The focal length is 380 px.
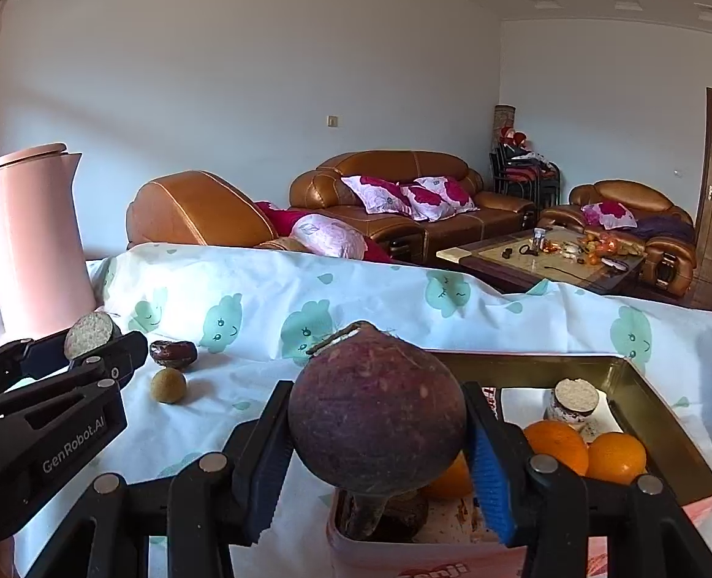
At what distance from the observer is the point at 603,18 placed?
2695 millimetres

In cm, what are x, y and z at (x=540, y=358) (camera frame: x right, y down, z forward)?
(13.0, 4.9, 24.0)

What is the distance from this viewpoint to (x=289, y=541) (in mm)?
157

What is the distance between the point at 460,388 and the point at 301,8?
308.1 cm

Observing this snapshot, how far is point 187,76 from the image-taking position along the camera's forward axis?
1.96 m

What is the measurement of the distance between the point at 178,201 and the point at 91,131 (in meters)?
1.25

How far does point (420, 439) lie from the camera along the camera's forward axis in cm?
8.9

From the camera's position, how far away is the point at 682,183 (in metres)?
2.68

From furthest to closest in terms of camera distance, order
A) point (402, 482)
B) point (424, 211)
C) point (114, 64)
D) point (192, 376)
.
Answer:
point (424, 211) → point (114, 64) → point (192, 376) → point (402, 482)

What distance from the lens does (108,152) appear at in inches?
71.15

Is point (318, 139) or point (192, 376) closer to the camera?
point (192, 376)

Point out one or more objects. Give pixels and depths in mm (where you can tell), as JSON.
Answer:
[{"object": "dark red date", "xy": [173, 351], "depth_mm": 281}, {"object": "small yellowish round fruit", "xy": [168, 385], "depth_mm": 246}, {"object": "pink tin", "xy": [483, 569], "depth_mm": 114}, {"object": "desk", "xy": [261, 391]}, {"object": "big dark purple root", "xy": [376, 422], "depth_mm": 89}, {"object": "pink kettle", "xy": [34, 243]}]

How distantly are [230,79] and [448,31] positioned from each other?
2.49m

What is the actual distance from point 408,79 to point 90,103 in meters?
2.68

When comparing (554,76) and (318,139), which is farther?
(554,76)

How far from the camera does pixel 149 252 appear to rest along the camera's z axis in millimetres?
410

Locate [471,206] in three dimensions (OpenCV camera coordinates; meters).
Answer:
(0.982, -0.707, 3.063)

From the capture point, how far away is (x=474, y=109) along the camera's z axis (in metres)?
3.79
